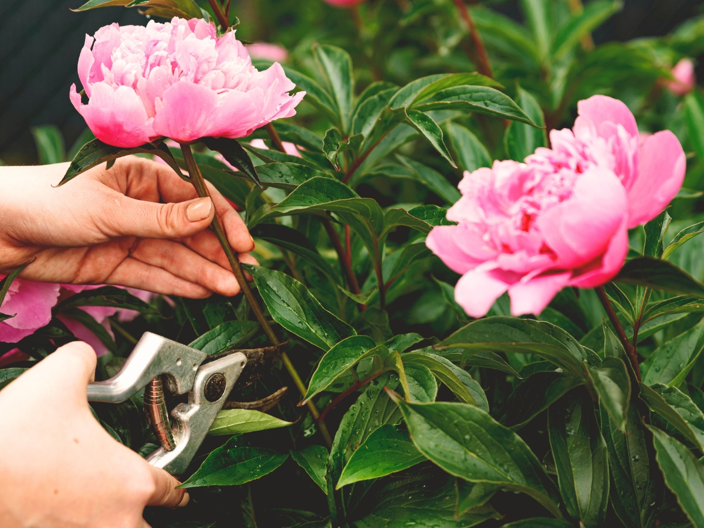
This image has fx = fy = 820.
The z-distance from the camera to the peony bloom at column 558, row 212 is 13.2 inches.
The distance from the camera to pixel column 567, row 227 is 13.1 inches.
The picture puts the plant stem at column 245, row 286 at a depth of 19.6 inches.
Relative to the camera, the green leaf at column 477, row 448 sits at a depth of 15.4 inches.
With pixel column 95, row 60 set to zero depth, pixel column 9, row 176 sits at 4.2 inches.
The estimated depth of pixel column 164, row 2 from the camera is 19.1 inches.
